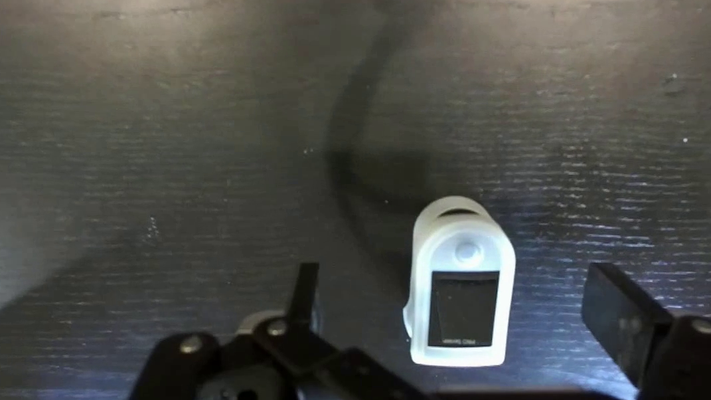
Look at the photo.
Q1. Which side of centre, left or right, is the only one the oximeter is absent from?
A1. left

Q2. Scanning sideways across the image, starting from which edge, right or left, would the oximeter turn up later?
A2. left

